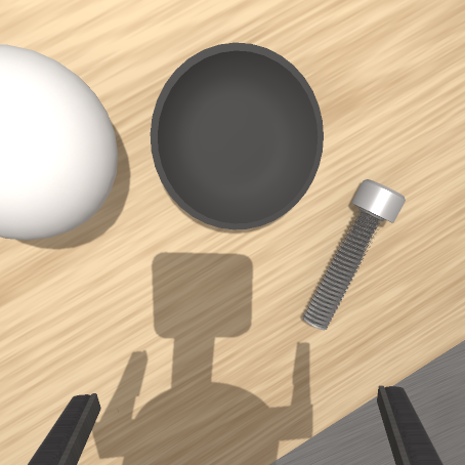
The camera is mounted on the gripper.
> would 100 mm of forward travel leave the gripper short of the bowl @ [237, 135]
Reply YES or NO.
YES
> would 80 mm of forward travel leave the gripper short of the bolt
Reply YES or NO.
YES
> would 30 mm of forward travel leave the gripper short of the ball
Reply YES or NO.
YES
